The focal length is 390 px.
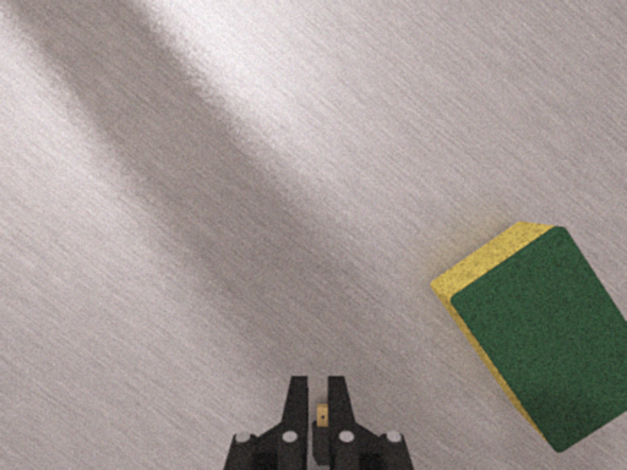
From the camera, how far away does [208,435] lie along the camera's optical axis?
235 mm

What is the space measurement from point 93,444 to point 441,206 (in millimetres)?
252

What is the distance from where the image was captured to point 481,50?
0.212m

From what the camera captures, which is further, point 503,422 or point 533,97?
point 503,422

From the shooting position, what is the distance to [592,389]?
192 mm

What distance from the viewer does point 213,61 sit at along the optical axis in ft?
0.696

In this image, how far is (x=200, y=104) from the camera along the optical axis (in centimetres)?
21.4

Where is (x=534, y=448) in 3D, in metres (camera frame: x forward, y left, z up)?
(0.237, -0.135, -0.130)

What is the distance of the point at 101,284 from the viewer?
8.87 inches

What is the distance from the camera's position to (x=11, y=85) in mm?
213

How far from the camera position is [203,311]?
227mm

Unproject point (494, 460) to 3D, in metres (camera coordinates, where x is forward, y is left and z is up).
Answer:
(0.238, -0.110, -0.138)

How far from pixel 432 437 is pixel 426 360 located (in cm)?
4.9

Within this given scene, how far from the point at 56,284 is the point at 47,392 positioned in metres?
0.066

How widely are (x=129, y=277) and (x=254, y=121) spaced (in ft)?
0.376

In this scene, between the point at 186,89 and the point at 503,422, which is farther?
the point at 503,422
